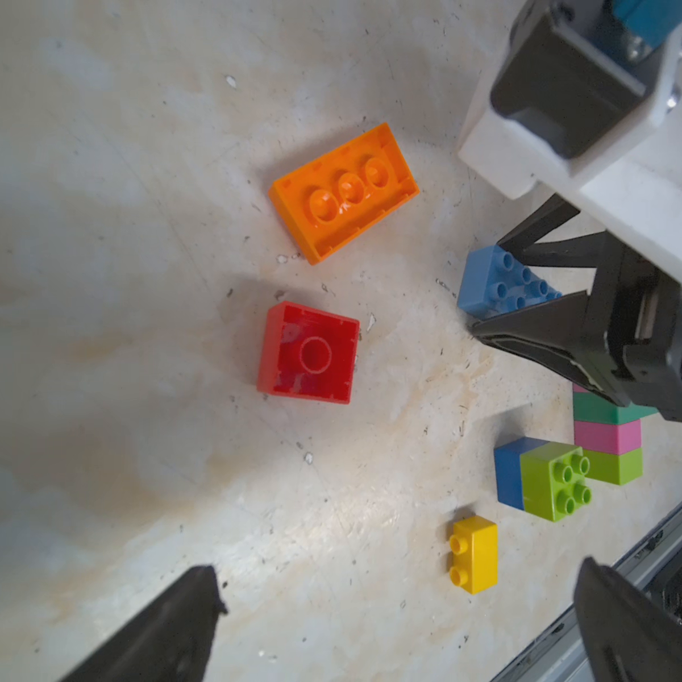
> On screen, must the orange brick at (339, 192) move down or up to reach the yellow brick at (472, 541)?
down
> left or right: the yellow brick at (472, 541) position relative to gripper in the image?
right
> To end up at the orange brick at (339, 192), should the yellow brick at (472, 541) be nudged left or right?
left
